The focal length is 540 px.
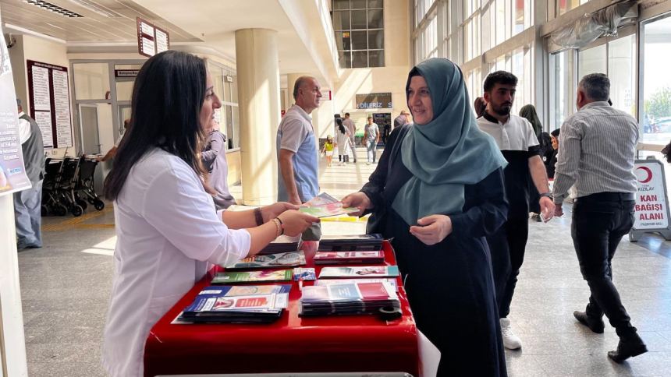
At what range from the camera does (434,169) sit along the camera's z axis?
205cm

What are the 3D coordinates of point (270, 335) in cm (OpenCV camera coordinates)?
(-16, 36, 133)

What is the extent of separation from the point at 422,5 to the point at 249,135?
1760 cm

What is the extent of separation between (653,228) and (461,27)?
507 inches

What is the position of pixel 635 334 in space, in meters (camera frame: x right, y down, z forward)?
(1.70, 0.83, 3.07)

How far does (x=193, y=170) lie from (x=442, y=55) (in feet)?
63.5

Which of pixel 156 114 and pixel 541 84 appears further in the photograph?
pixel 541 84

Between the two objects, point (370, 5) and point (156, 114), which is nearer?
point (156, 114)

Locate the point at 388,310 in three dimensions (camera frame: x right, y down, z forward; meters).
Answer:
(0.14, 0.32, 1.41)

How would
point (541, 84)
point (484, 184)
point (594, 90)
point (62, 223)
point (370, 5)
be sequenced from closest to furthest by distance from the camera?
point (484, 184) < point (594, 90) < point (62, 223) < point (541, 84) < point (370, 5)

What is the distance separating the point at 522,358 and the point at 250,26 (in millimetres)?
7862

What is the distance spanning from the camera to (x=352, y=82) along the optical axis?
29.1 m

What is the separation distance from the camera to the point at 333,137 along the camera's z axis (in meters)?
27.3

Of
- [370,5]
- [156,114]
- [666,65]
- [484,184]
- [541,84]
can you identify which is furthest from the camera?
[370,5]

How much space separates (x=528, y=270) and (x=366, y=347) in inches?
165

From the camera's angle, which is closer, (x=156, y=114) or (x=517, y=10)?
(x=156, y=114)

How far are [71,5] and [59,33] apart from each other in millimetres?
2776

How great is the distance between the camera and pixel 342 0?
29.6 metres

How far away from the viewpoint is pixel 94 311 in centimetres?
418

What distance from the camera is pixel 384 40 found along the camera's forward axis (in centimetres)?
2958

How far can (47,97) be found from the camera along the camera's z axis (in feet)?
37.8

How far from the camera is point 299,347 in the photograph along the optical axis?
1327 millimetres

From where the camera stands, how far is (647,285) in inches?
178
